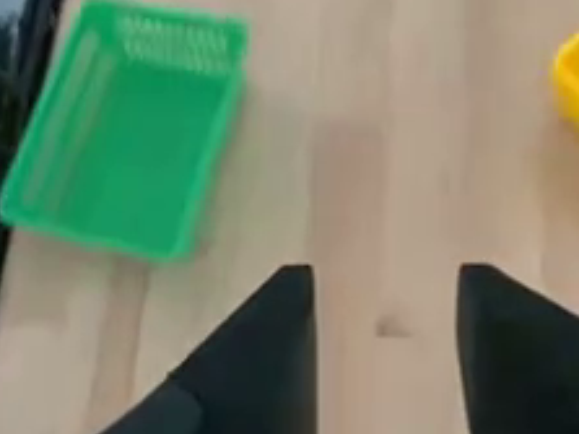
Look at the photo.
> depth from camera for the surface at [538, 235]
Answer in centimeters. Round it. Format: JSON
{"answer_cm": 50}
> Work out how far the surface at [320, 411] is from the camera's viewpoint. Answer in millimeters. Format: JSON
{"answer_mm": 490}
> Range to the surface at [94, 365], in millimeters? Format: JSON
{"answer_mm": 519}
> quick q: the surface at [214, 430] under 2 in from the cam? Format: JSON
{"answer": false}
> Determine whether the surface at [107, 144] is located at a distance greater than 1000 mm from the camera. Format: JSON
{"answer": false}
